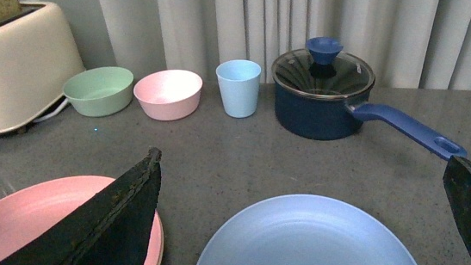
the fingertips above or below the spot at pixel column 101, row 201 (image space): above
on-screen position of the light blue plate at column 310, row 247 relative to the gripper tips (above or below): below
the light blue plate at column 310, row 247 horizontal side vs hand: right
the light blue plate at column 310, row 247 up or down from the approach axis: down
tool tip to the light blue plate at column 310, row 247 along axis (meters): 0.16
